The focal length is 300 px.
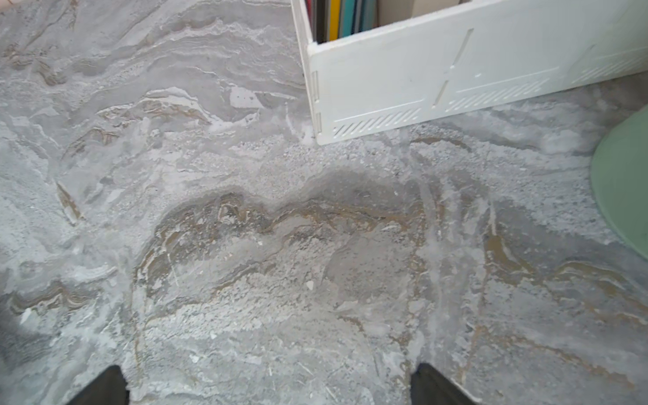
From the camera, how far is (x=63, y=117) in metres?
0.276

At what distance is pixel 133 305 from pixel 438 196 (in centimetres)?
24.3

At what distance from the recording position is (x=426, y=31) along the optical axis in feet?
0.553

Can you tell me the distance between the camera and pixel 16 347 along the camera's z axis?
0.200 metres

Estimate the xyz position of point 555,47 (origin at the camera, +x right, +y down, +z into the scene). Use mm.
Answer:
(127, -81, 197)

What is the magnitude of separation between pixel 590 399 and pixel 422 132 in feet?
0.581

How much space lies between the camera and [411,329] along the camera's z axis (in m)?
0.202

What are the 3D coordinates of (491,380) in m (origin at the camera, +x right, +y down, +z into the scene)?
(0.096, 0.098, 0.192)

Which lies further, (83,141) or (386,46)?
(83,141)

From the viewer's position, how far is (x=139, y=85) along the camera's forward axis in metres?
0.282

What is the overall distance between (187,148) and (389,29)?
185 mm

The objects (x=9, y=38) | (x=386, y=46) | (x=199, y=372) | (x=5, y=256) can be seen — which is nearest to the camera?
(x=386, y=46)

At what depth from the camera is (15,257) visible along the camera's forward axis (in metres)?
0.226

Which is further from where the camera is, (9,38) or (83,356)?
(9,38)

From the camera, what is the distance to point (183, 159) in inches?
9.88

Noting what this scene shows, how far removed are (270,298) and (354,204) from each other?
90 millimetres

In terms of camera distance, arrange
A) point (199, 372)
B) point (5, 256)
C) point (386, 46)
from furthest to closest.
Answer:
point (5, 256) > point (199, 372) > point (386, 46)

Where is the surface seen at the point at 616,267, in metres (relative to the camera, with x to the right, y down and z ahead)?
(0.172, 0.037, 0.211)

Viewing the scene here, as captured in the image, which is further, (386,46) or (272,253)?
(272,253)

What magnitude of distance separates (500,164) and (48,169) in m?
0.399

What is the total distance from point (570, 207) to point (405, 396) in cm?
15.6

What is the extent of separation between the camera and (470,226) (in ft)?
0.731

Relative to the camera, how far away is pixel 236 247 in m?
0.222
